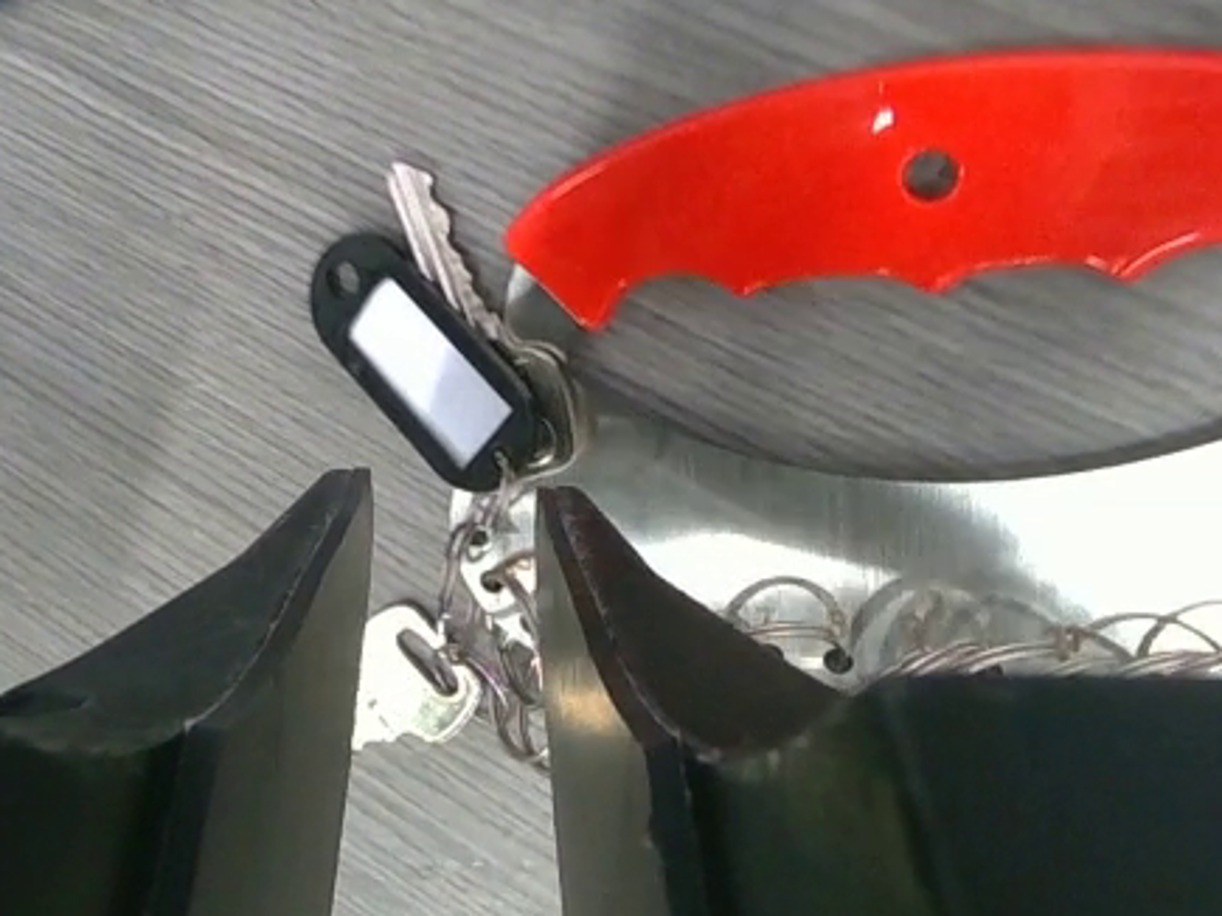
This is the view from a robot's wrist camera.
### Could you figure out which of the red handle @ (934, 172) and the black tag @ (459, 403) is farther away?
The black tag.

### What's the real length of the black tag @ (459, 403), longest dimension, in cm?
4.7 centimetres.

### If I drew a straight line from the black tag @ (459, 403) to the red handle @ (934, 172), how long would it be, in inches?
2.9 inches.

